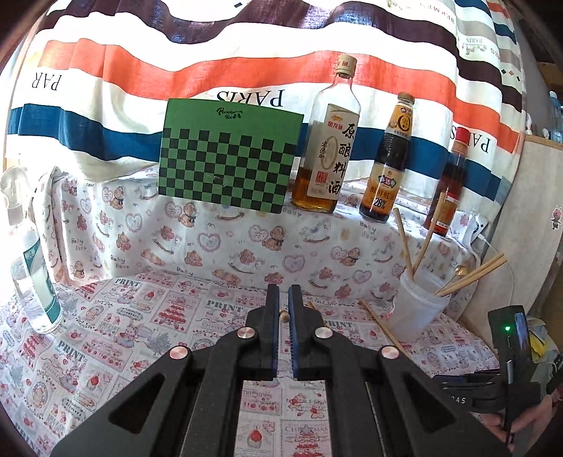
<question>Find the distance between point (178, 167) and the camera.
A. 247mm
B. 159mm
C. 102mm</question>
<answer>A</answer>
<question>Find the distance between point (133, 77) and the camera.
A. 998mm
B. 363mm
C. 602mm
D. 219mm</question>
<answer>D</answer>
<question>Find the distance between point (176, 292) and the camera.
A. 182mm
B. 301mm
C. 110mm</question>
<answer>B</answer>
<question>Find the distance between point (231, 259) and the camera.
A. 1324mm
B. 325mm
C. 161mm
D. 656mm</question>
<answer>B</answer>
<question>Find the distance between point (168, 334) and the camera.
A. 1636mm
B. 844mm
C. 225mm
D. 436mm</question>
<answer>C</answer>
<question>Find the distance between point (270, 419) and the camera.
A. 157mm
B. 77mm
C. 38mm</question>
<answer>A</answer>
